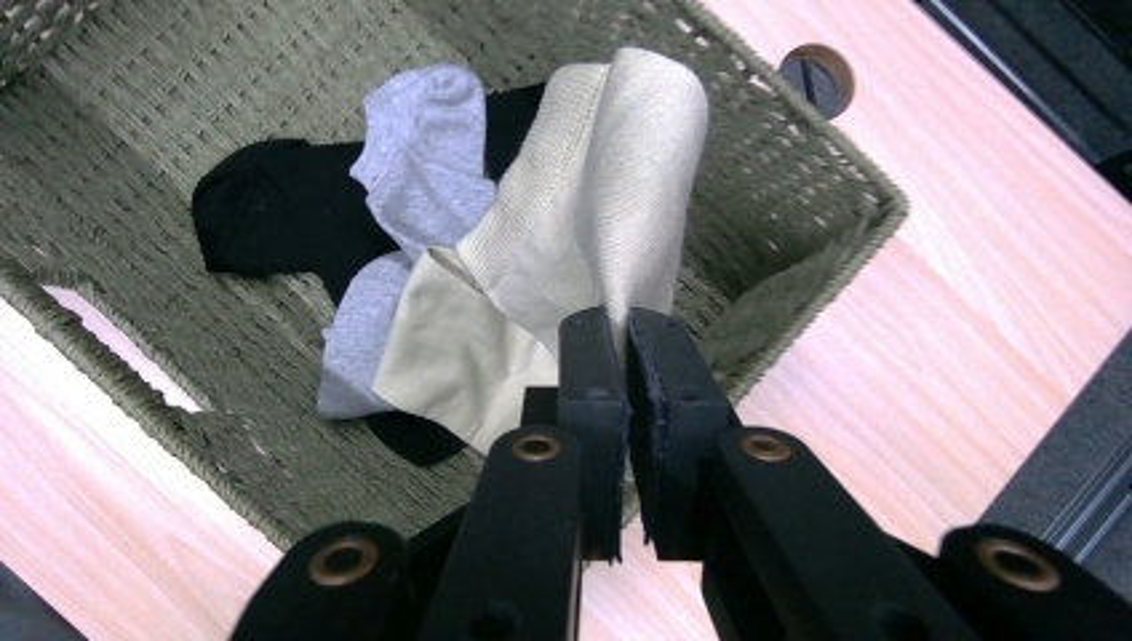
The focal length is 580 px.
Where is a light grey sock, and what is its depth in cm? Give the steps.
Position in the image: (356, 335)
Edge pixels: (351, 418), (372, 262)
Span in pixels = sqrt((372 - 351)^2 + (418 - 262)^2) = 157 px
Actual span: about 8.1 cm
Depth = focal length * actual span / span in pixels = 580 * 8.1 / 157 = 29.9 cm
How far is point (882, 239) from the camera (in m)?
0.227
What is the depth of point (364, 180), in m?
0.303
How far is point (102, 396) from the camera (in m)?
0.313
